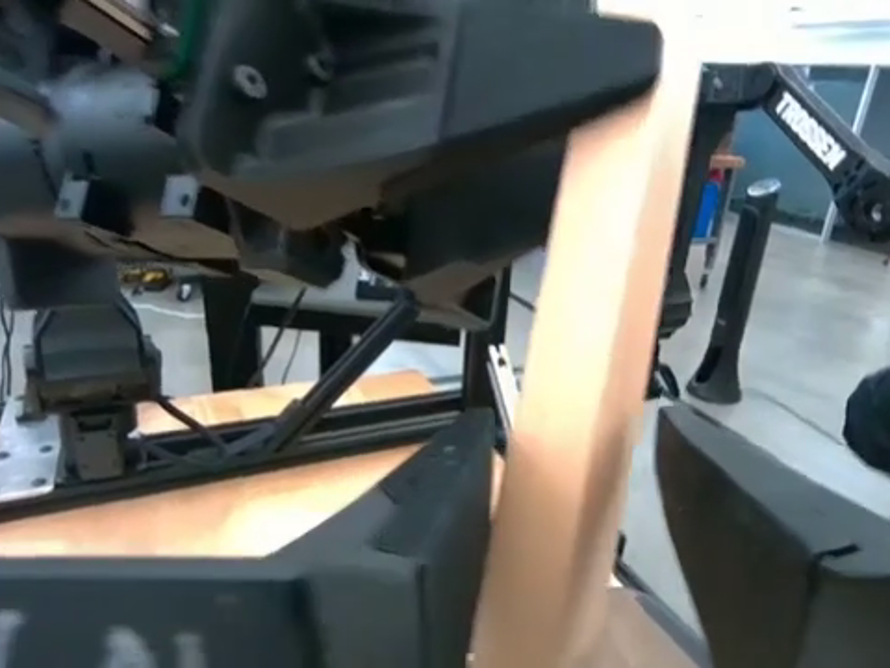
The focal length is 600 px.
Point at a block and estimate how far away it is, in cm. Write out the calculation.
Location: (584, 318)
Endpoints: (533, 327), (649, 349)
Apparent size = sqrt((649 - 533)**2 + (349 - 327)**2) = 118 px
Physical size ~ 2.0 cm
Depth = focal length * physical size / apparent size = 600 * 2.0 / 118 = 10.2 cm
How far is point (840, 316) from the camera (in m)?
4.467
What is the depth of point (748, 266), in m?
2.691
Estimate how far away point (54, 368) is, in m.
0.456
